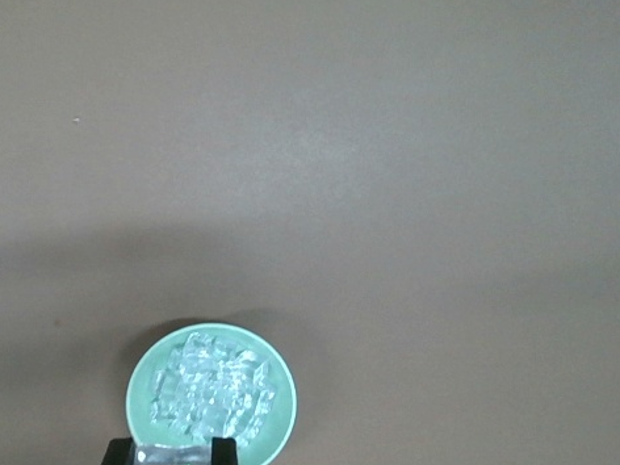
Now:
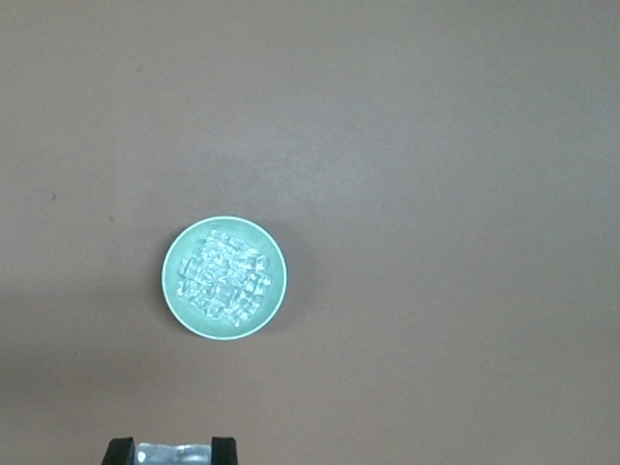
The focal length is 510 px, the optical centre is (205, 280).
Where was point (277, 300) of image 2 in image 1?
[288, 422]
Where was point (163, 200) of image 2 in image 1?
[123, 293]
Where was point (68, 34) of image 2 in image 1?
out of view
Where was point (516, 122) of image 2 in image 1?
[596, 151]
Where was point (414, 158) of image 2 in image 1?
[458, 210]
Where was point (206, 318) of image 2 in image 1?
hidden
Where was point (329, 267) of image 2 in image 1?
[351, 362]
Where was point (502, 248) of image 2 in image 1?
[581, 320]
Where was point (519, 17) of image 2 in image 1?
[597, 5]
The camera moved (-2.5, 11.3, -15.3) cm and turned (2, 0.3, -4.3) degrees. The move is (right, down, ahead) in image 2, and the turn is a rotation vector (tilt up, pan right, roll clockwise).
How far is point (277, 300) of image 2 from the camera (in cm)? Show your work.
Same point in image 1: (288, 422)
Lens distortion: small
With the camera's turn undone = (288, 422) rotated by (-2, -0.3, 4.3) degrees = (274, 447)
Shift in y = 447 - 300 = 147 px
Pixels from centre = 447 - 280 = 167 px
Depth = (focal length * move down - pixels from centre * move ahead) / shift = (510 * 11.3 - 167 * (-15.3)) / 147 = (5763 - (-2555.1)) / 147 = 8318.1 / 147 = 56.6 cm
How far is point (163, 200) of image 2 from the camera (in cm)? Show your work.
Same point in image 1: (123, 293)
Lens distortion: small
With the camera's turn undone = (123, 293) rotated by (-2, -0.3, 4.3) degrees = (119, 305)
Shift in y = 305 - 200 = 105 px
Pixels from centre = 305 - 280 = 25 px
Depth = (focal length * move down - pixels from centre * move ahead) / shift = (510 * 11.3 - 25 * (-15.3)) / 105 = (5763 - (-382.5)) / 105 = 6145.5 / 105 = 58.5 cm
